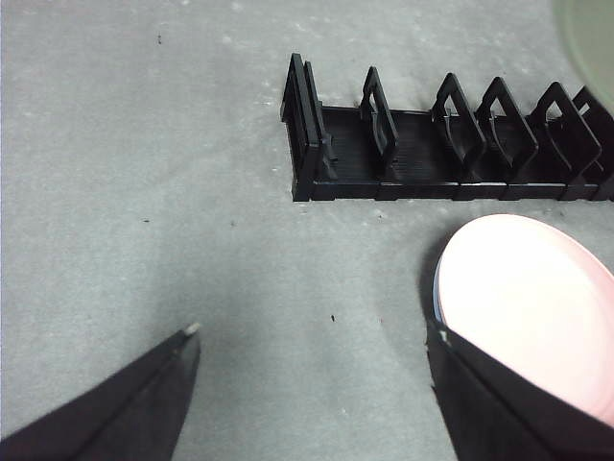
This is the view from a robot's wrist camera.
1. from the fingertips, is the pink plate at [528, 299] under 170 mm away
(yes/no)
no
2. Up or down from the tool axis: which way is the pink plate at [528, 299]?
down
